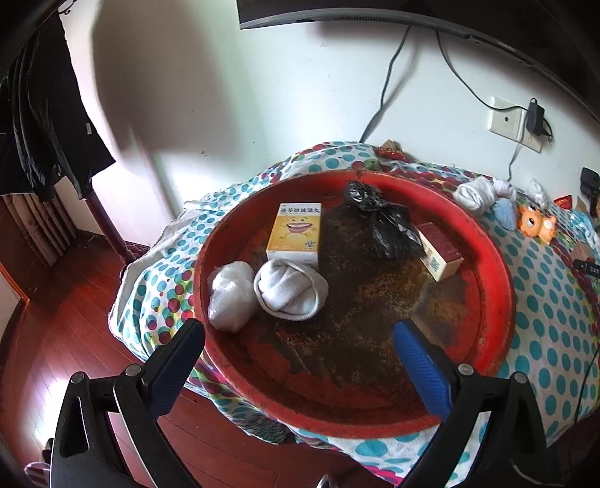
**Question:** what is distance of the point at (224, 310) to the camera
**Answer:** The point at (224, 310) sits about 16.8 centimeters away.

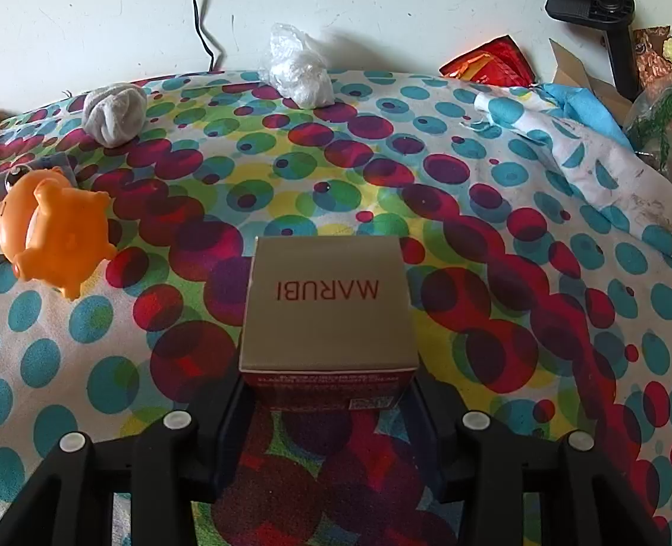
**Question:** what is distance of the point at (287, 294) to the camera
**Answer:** The point at (287, 294) sits about 9.7 centimeters away.

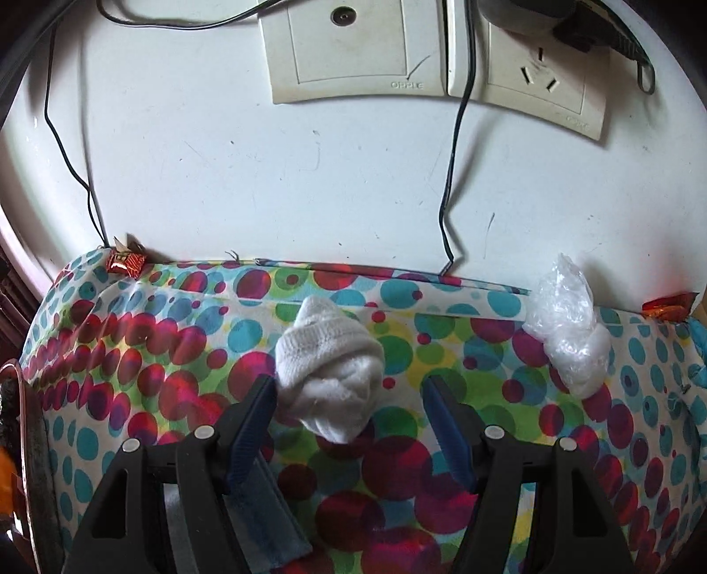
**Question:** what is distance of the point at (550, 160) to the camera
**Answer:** The point at (550, 160) sits about 9.8 centimeters away.

